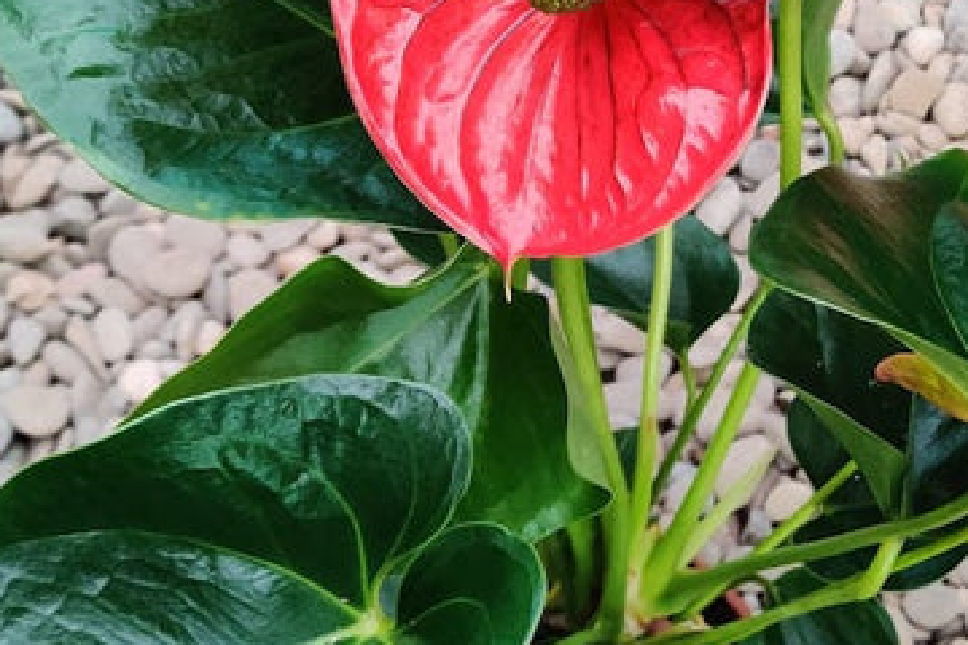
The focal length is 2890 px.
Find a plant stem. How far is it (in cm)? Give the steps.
Position in the image: (643, 442)
Edges: (617, 630), (670, 227)
Apparent span = √((670 - 617)² + (630 - 227)²) = 406 px
True span ≈ 11.9 cm
Distance = focal length · true span / apparent span = 2890 · 11.9 / 406 = 84.7 cm
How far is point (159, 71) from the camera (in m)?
0.71
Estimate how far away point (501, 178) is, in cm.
61.5
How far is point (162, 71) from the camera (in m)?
0.71
